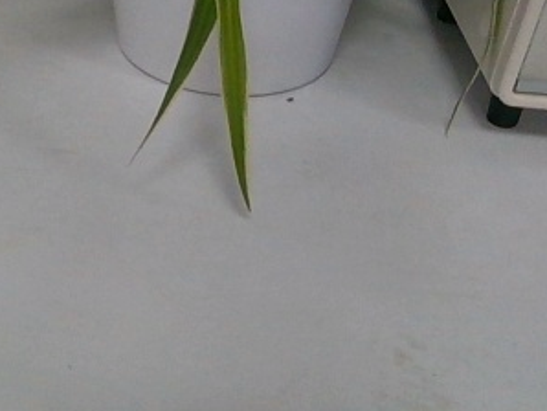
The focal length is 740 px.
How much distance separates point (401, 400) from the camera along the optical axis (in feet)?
0.900

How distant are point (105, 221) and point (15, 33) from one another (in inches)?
8.26

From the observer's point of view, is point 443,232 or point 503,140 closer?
point 443,232

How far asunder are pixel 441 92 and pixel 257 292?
21.9 centimetres

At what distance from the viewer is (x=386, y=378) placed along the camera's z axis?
0.921 feet

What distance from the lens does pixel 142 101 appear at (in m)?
0.417

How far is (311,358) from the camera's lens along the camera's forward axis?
0.284 m

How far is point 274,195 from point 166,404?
13.2 cm

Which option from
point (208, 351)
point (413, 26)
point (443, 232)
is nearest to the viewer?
point (208, 351)

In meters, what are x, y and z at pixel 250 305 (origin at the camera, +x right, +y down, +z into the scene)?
(-0.010, 0.040, 0.301)

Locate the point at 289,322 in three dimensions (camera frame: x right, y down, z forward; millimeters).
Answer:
(6, 46, 298)

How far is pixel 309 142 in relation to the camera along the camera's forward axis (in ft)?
1.319

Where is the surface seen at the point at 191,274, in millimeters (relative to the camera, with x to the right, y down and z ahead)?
(-35, 29, 311)

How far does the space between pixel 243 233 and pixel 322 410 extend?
9.6cm

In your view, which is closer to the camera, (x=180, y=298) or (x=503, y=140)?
(x=180, y=298)

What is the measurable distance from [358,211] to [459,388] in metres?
0.104

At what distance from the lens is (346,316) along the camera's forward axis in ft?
0.996

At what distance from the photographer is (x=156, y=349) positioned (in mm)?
277

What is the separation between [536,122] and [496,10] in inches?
3.08

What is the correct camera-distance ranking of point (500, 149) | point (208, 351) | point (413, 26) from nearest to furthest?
point (208, 351), point (500, 149), point (413, 26)

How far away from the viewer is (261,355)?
0.282 m

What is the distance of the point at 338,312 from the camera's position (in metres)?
0.305

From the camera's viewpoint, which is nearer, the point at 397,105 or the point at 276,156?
the point at 276,156
